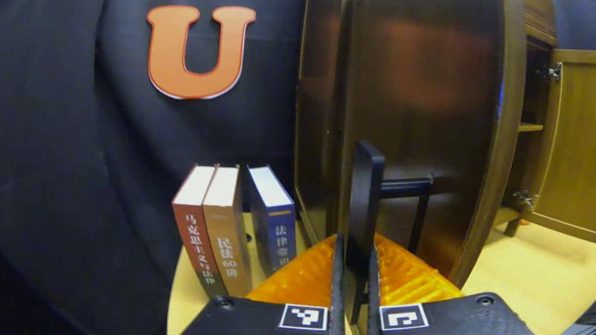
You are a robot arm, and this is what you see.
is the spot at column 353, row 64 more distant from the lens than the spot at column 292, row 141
nope
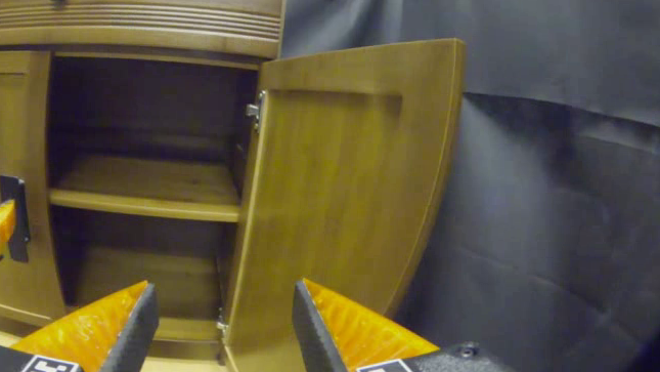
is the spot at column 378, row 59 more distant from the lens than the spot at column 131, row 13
nope
